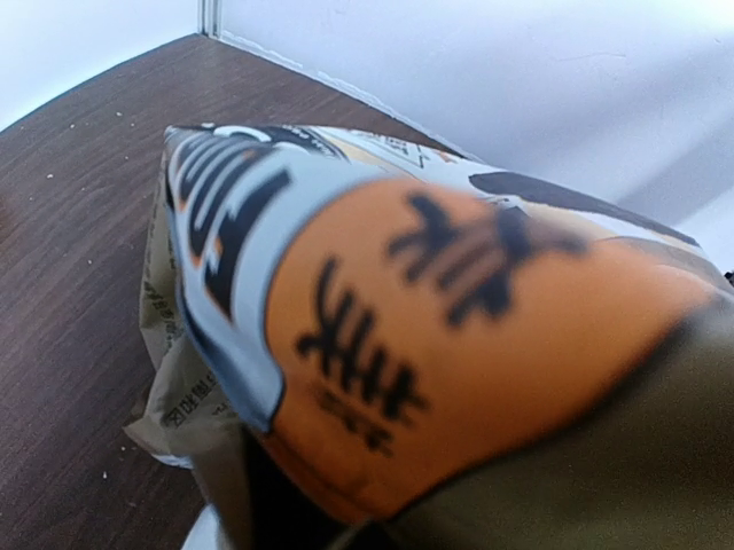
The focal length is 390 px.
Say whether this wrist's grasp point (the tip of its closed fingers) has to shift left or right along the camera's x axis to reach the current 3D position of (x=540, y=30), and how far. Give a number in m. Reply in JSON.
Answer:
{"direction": "right", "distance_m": 0.177}

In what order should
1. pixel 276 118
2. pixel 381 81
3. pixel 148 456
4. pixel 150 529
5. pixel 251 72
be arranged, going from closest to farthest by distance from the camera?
pixel 150 529, pixel 148 456, pixel 276 118, pixel 251 72, pixel 381 81

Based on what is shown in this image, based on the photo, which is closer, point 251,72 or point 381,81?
point 251,72

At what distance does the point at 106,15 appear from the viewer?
351 millimetres

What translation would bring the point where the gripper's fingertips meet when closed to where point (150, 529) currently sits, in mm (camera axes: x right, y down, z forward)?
(-133, 89, 74)

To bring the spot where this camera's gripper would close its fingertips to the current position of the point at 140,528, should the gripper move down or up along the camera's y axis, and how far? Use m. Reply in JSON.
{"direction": "down", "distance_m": 0.088}

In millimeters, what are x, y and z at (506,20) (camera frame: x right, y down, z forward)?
(143, -296, 342)

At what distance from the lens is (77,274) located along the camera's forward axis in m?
0.24

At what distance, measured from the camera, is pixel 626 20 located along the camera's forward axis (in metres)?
0.27

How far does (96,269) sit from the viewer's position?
0.24m

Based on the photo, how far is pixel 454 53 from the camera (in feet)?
1.32

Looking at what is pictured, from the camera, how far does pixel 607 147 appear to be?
0.37 metres

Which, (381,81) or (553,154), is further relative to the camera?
(381,81)

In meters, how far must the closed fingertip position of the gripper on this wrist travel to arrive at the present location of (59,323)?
0.26

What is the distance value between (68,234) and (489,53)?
47.0 centimetres

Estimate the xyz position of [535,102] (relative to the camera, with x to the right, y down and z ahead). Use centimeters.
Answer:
(18.4, -21.5, 39.0)

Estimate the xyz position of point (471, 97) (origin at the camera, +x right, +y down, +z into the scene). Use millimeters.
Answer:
(117, -232, 428)

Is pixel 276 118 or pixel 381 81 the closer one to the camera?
pixel 276 118

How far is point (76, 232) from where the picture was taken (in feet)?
0.84

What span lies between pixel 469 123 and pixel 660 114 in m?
0.23

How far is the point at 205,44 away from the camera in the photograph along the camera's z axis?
0.46m

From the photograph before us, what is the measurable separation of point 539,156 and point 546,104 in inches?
2.57

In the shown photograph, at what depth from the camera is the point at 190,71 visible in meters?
0.41

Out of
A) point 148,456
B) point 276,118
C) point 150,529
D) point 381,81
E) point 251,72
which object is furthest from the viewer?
point 381,81

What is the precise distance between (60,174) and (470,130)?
0.47 m

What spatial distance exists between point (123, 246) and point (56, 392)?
12.5 cm

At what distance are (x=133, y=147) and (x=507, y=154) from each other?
43.0cm
